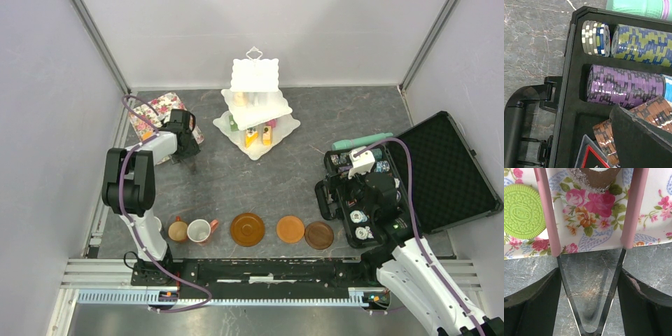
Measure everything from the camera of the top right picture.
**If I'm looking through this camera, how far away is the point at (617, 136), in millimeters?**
approximately 142 millimeters

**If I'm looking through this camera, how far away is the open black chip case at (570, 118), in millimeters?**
approximately 247 millimeters

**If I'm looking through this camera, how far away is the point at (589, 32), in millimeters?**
approximately 266 millimeters

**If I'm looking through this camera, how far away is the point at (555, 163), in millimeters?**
approximately 231 millimeters

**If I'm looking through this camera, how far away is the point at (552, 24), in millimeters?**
approximately 332 millimeters

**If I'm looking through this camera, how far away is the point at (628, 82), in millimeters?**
approximately 251 millimeters

